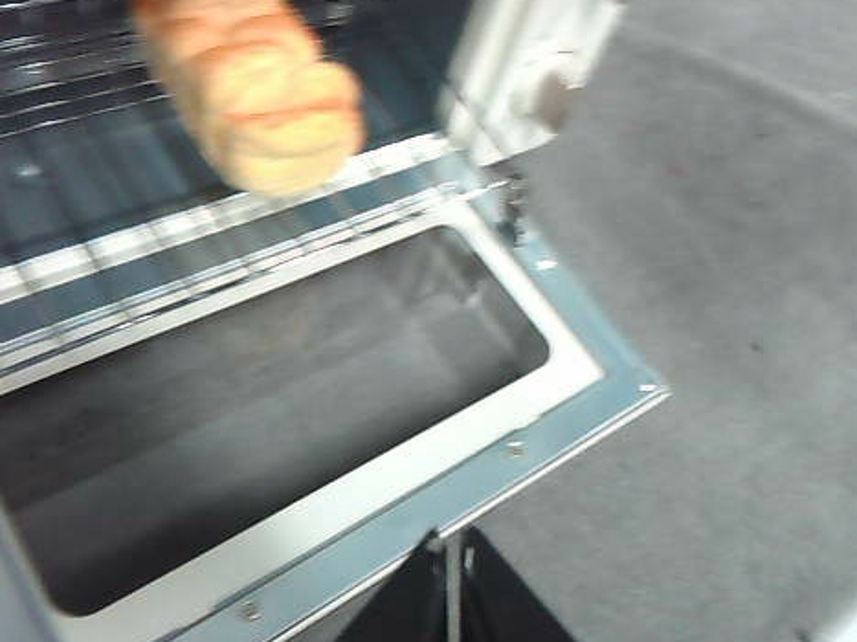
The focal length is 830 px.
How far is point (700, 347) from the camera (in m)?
0.460
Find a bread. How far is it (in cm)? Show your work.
Pixel: (270, 114)
Edges: (182, 119), (302, 22)
Size in pixels = sqrt((302 - 182)^2 + (119 - 22)^2) = 154 px
Physical size ≈ 6.2 cm
Depth = focal length * physical size / size in pixels = 830 * 6.2 / 154 = 33.4 cm
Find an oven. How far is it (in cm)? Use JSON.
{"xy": [169, 404], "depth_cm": 35.8}
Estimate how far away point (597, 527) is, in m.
0.384
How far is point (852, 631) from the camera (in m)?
0.393
